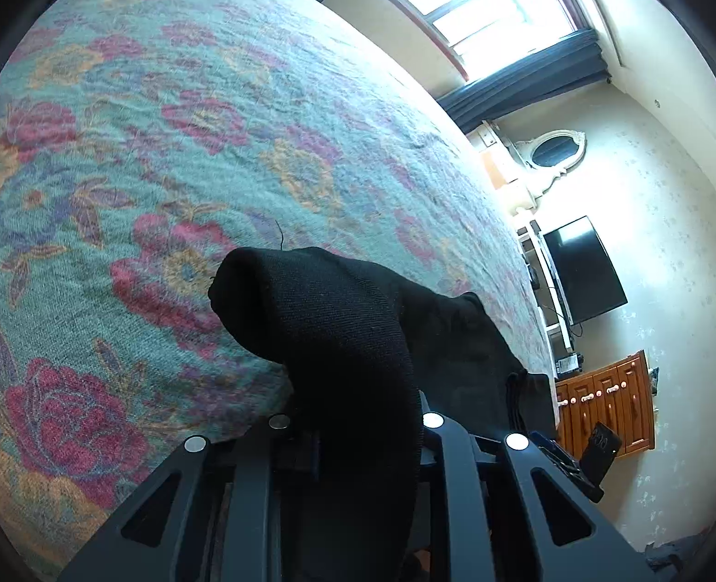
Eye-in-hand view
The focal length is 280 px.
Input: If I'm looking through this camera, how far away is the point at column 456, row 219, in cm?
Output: 46.7 cm.
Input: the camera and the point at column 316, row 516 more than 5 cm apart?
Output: Yes.
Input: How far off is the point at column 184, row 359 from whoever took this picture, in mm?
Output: 94 mm.
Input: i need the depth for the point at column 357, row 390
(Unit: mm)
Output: 70 mm.
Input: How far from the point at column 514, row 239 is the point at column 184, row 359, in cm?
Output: 131.8 cm.
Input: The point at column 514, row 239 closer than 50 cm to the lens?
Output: No.
